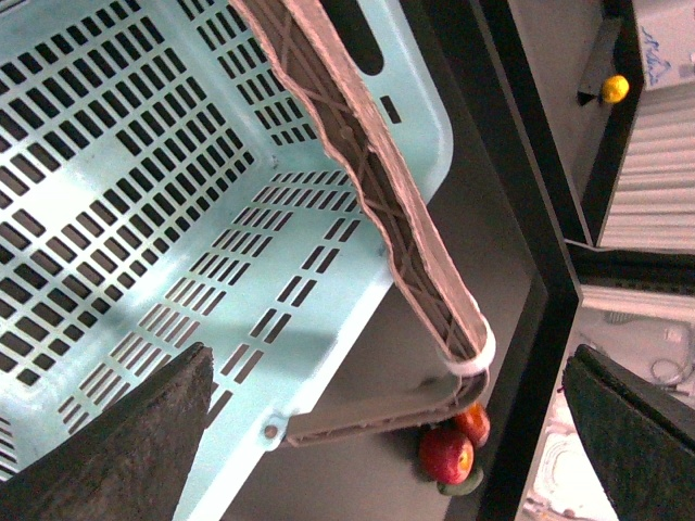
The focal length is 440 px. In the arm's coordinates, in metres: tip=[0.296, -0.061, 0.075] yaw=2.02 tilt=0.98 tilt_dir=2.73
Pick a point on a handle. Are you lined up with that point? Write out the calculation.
Handle: at (380, 207)
Spot straight below the gripper: (19, 303)
Offset right in the picture ≈ 0.021 m
Offset up in the picture ≈ 0.041 m
Picture right, in the arm's axes = (cos(yaw), sin(yaw)) = (cos(2.02), sin(2.02)) = (-0.434, 0.901)
Picture up, in the arm's axes = (-sin(yaw), cos(yaw)) = (-0.901, -0.434)
Move = offset right × picture right + offset up × picture up = 0.021 × (-0.434, 0.901) + 0.041 × (-0.901, -0.434) = (-0.046, 0.001) m
New position = tip + move = (0.296, -0.061) + (-0.046, 0.001) = (0.250, -0.060) m
Distance to move = √((-0.046)² + 0.001²) = 0.046 m
Lined up (within 0.02 m)? 0.046 ≥ 0.02, so no
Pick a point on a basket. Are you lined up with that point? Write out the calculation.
Basket: at (164, 163)
Spot straight below the gripper: (19, 303)
Offset right in the picture ≈ 0.096 m
Offset up in the picture ≈ 0.123 m
Picture right, in the arm's axes = (cos(yaw), sin(yaw)) = (cos(2.02), sin(2.02)) = (-0.434, 0.901)
Picture up, in the arm's axes = (-sin(yaw), cos(yaw)) = (-0.901, -0.434)
Move = offset right × picture right + offset up × picture up = 0.096 × (-0.434, 0.901) + 0.123 × (-0.901, -0.434) = (-0.152, 0.033) m
New position = tip + move = (0.296, -0.061) + (-0.152, 0.033) = (0.144, -0.028) m
Distance to move = √((-0.152)² + 0.033²) = 0.156 m
Lined up (within 0.02 m)? 0.156 ≥ 0.02, so no
